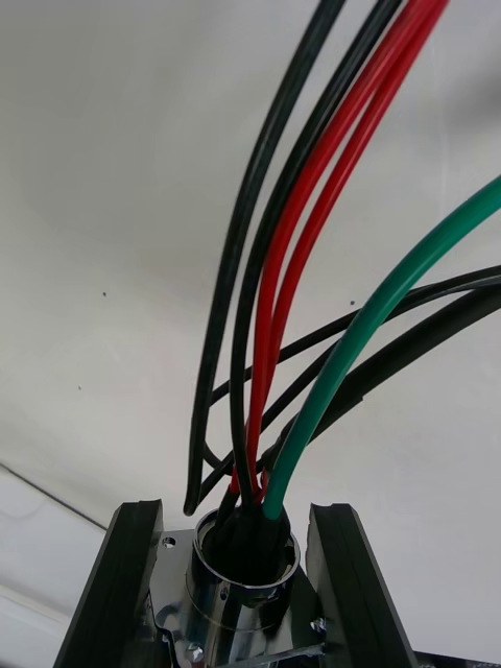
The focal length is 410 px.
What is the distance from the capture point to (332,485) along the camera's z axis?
21.8cm

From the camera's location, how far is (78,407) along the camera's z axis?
255 millimetres

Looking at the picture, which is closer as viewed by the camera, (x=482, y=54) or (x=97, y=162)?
(x=482, y=54)

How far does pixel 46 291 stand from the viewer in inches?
7.56

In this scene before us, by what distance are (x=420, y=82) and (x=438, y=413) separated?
117 mm

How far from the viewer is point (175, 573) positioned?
94 mm

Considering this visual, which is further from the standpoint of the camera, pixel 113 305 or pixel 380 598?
pixel 113 305

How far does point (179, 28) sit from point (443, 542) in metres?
0.263

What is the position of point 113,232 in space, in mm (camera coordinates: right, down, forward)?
(-51, -38, 156)

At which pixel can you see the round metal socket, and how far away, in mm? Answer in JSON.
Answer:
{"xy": [236, 568], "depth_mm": 87}

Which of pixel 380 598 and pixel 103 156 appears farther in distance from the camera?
pixel 103 156

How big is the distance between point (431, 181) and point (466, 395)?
0.081 metres

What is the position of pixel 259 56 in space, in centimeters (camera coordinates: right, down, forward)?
(0.3, -7.1, 10.4)

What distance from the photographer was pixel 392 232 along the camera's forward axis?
0.125m

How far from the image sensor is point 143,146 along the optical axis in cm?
12.9

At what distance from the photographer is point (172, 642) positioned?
0.082 m

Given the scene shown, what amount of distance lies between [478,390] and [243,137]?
0.390 feet

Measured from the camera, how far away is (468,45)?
0.092m

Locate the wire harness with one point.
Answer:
(267, 331)

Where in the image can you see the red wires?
(313, 209)
